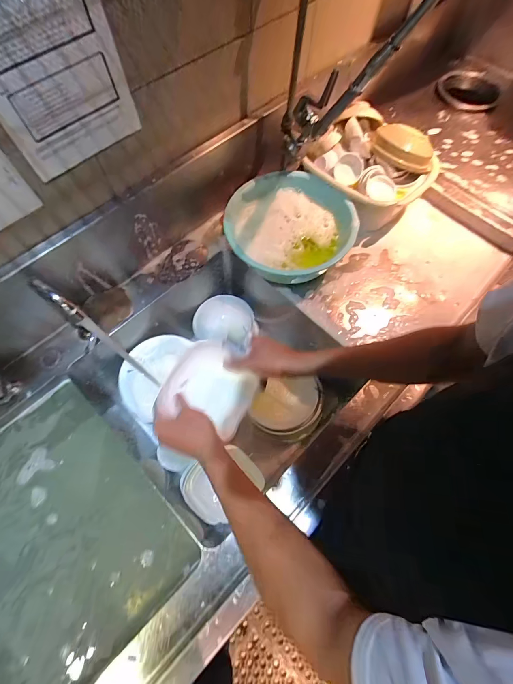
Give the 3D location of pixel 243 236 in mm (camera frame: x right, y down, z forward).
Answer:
(-32, -267, 789)

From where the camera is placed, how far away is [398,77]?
1117mm

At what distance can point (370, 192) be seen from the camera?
2.565ft

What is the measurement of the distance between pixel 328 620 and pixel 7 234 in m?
0.740

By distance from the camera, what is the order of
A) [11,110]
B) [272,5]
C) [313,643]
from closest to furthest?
[313,643] < [11,110] < [272,5]

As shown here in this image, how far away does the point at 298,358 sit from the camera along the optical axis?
0.531 meters

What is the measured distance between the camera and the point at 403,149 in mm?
765

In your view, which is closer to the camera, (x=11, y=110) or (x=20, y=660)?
(x=11, y=110)

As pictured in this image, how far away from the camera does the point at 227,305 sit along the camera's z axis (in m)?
1.015

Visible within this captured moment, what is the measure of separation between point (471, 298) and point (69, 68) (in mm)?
955

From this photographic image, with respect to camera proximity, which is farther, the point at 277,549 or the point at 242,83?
the point at 242,83

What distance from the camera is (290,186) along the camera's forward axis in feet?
2.761

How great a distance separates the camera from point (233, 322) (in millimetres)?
1031

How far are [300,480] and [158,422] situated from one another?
0.316m

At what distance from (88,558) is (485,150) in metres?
1.536

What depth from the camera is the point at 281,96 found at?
801 mm

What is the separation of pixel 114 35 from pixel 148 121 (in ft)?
0.458

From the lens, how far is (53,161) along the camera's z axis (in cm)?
53.7

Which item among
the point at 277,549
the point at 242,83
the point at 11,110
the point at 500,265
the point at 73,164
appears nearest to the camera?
the point at 277,549

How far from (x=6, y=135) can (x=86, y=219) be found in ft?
0.609

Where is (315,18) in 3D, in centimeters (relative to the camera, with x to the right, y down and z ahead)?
(15.2, -82.9, 80.3)

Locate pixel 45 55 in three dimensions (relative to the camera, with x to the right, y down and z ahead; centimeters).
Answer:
(-29.7, -40.5, 44.3)

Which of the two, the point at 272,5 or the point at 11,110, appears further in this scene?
the point at 272,5
